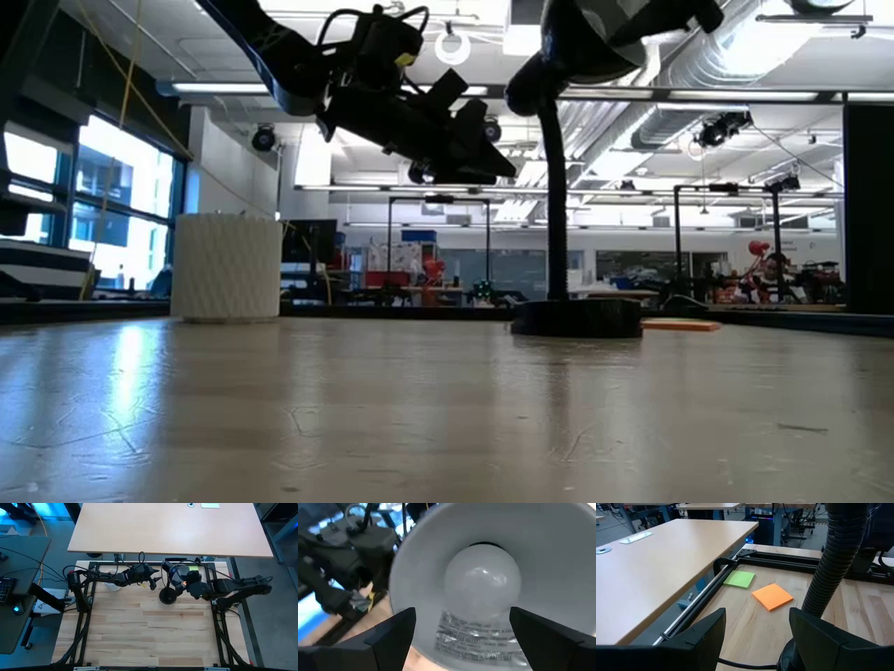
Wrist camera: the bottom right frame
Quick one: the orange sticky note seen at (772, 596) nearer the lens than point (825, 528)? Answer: yep
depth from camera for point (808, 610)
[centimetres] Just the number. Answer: 11
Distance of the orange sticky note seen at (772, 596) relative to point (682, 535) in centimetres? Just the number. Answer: 75
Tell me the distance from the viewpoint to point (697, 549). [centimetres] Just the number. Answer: 72
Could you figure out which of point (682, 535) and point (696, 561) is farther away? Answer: point (682, 535)
